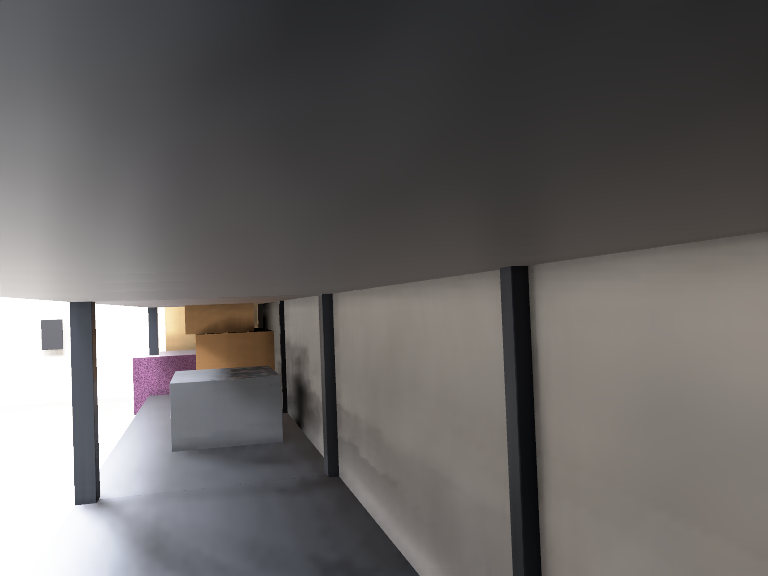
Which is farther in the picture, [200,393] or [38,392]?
[38,392]

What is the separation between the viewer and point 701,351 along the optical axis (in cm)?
45.5

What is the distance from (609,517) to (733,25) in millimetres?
555

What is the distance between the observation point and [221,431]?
2.183 m

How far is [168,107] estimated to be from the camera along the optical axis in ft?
0.373

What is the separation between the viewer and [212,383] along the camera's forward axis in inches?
85.86

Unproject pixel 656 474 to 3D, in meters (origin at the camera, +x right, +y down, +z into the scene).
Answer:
(0.214, 0.146, 0.505)

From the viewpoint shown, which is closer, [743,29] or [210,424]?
[743,29]

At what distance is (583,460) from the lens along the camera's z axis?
60.3 cm

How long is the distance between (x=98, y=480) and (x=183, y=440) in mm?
528

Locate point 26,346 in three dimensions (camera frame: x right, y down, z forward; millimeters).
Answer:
(-2377, 389, 4277)

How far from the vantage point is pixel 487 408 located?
807mm

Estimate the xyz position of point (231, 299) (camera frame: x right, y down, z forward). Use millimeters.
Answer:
(-496, 37, 2094)

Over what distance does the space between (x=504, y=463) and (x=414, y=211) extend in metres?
0.580

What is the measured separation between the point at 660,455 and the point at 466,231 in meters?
0.288

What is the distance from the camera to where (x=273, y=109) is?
117 millimetres

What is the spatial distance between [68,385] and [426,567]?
3.952 m

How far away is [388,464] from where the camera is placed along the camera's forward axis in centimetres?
126.3

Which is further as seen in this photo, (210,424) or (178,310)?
(178,310)

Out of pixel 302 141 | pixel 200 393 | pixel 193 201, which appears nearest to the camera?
pixel 302 141

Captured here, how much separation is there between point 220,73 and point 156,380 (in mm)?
3800

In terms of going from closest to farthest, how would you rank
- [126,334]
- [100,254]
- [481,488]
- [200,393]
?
1. [100,254]
2. [481,488]
3. [200,393]
4. [126,334]

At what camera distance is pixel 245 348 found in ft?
10.789
